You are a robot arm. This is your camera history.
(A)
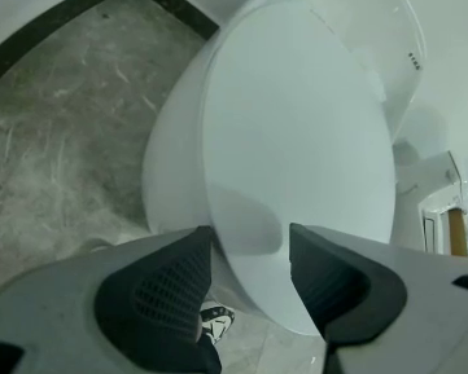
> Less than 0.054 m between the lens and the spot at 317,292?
no
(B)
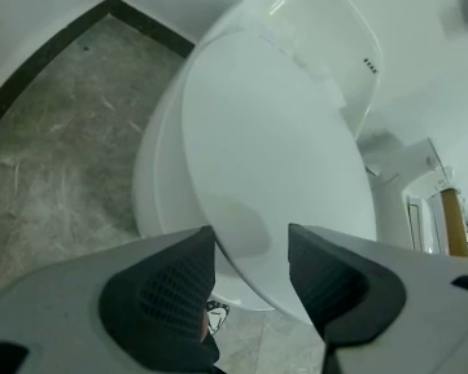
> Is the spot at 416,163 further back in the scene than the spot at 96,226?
yes
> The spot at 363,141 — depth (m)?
1.039
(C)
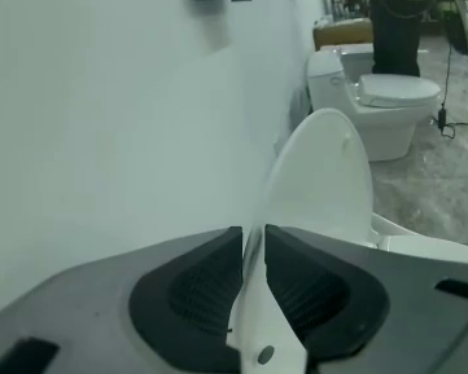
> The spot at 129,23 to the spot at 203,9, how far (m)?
0.233
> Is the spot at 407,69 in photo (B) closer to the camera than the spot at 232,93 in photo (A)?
no
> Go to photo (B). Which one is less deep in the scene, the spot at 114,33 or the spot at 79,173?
spot at 79,173
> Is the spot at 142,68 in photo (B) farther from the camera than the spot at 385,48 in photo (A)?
yes
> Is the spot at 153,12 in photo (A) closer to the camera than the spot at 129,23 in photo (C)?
no
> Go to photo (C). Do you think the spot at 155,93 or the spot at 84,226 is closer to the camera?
spot at 84,226
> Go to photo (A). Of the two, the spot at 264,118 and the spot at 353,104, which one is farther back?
spot at 353,104
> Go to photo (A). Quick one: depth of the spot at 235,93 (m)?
0.125
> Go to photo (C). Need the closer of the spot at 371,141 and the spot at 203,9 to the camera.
spot at 203,9
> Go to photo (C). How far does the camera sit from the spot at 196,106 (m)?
0.419
